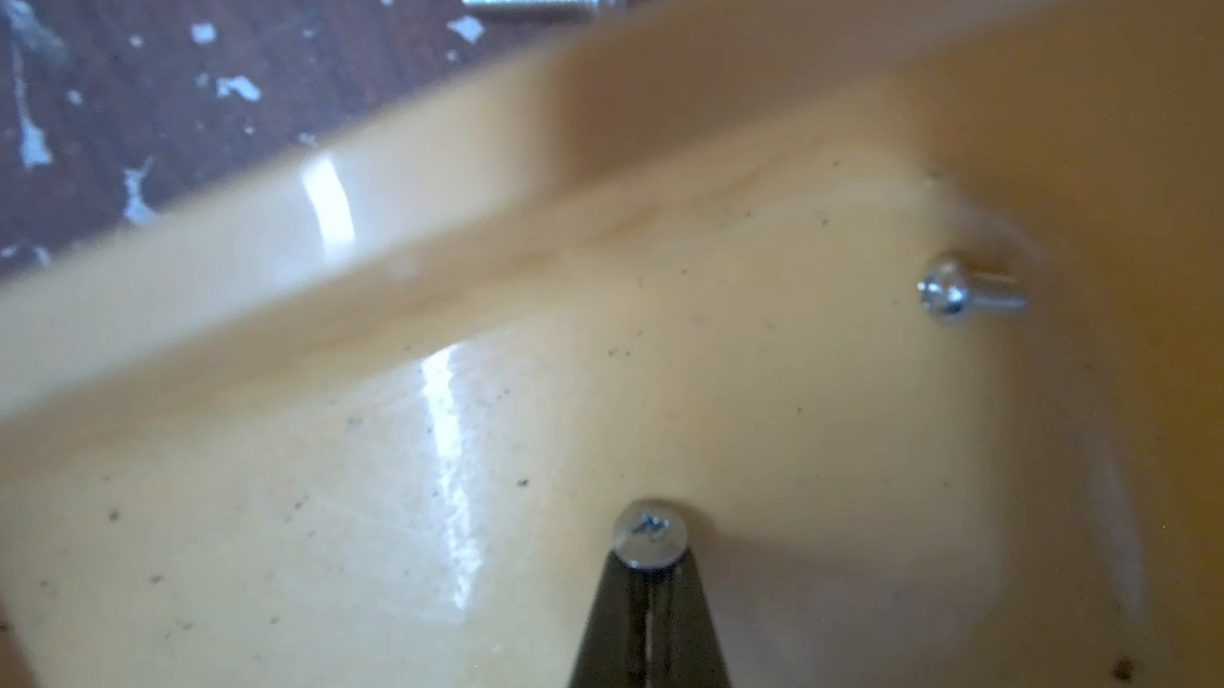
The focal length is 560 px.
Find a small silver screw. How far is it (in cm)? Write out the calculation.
Location: (955, 290)
Endpoints: (920, 291), (1013, 279)
Apparent size = √((1013 − 920)² + (291 − 279)²) = 94 px
True size ≈ 1.4 cm
Depth = focal length × true size / apparent size = 560 × 1.4 / 94 = 8.3 cm
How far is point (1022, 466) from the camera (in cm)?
9.1
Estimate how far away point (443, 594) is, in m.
0.098
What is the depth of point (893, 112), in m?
0.084
